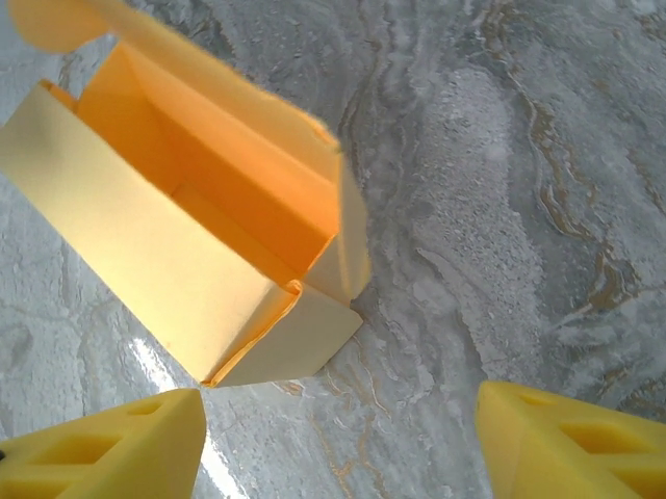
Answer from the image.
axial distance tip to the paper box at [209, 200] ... 174 mm
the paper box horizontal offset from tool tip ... Left 78 mm
